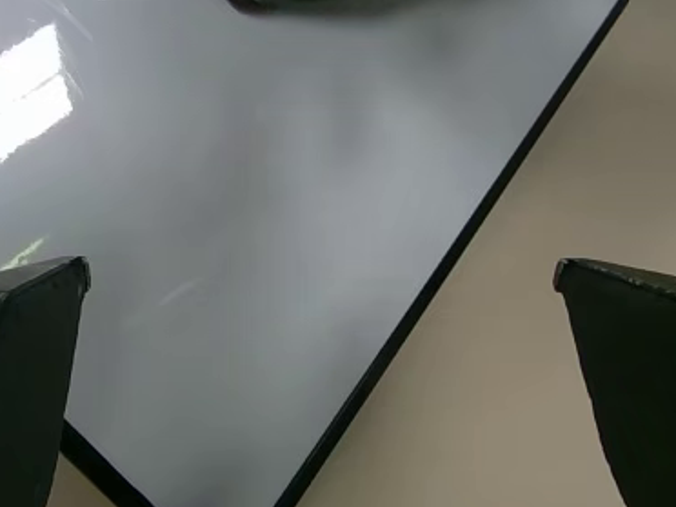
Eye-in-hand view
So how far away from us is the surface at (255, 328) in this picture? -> The surface at (255, 328) sits 0.156 m from the camera.
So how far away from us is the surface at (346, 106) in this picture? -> The surface at (346, 106) sits 0.182 m from the camera.
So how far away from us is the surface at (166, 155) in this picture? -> The surface at (166, 155) sits 0.154 m from the camera.
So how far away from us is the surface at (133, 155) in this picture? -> The surface at (133, 155) sits 0.149 m from the camera.
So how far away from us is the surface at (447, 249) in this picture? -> The surface at (447, 249) sits 0.193 m from the camera.
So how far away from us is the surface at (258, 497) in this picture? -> The surface at (258, 497) sits 0.147 m from the camera.
